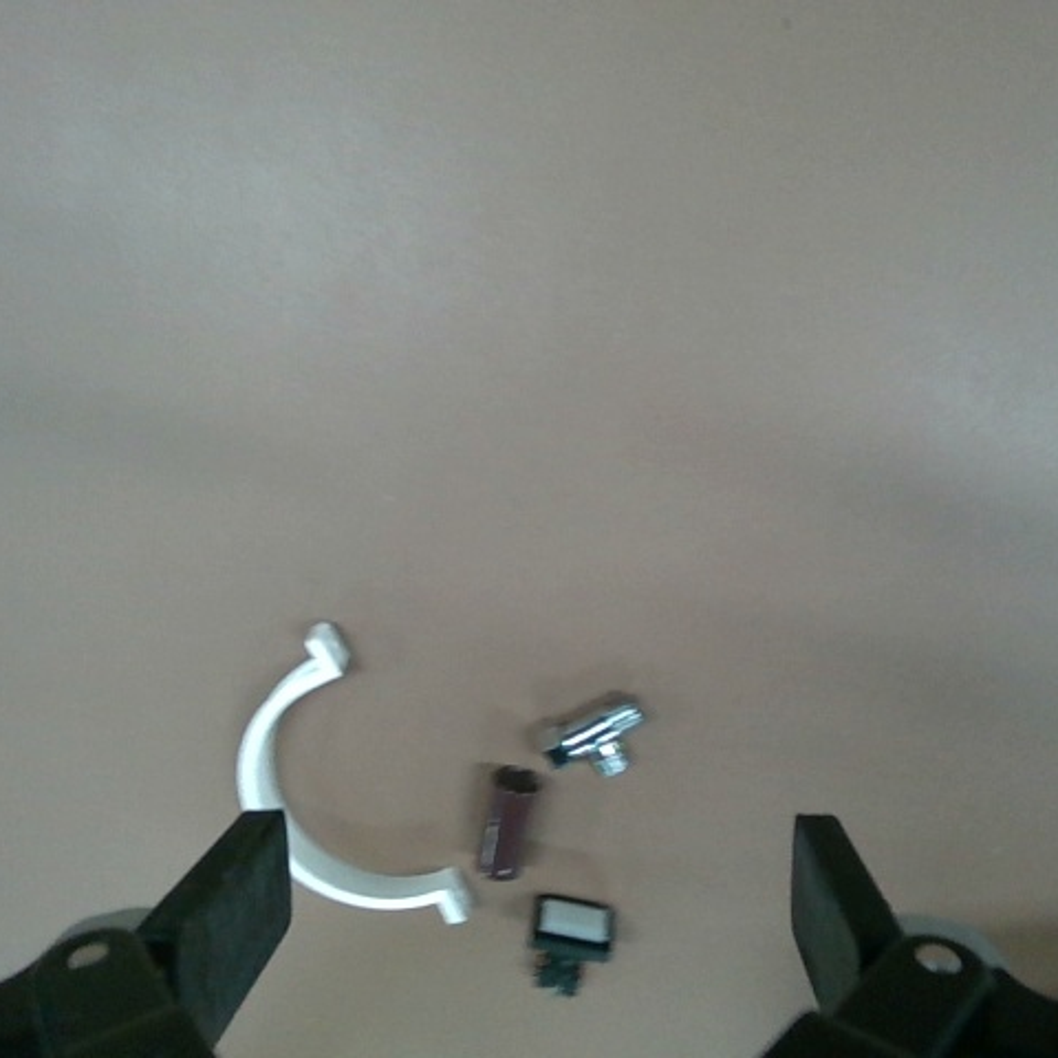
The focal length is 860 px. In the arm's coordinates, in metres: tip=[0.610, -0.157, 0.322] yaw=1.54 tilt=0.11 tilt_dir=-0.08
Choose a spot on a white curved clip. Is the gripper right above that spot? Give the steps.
White curved clip: at (329, 876)
Where the gripper would land: (578, 534)
Gap right in the picture ≈ -0.157 m
Gap up in the picture ≈ -0.211 m
Picture right, in the arm's axes = (cos(yaw), sin(yaw)) = (cos(1.54), sin(1.54)) = (0.031, 1.000)
Picture up, in the arm's axes = (-sin(yaw), cos(yaw)) = (-1.000, 0.031)
Move = gap right × picture right + gap up × picture up = -0.157 × (0.031, 1.000) + (-0.211) × (-1.000, 0.031) = (0.206, -0.164) m
Goal = tip + move = (0.610, -0.157) + (0.206, -0.164) = (0.816, -0.321) m
Distance to move = √(0.206² + (-0.164)²) = 0.263 m
Lined up (within 0.02 m)? 0.263 ≥ 0.02, so no
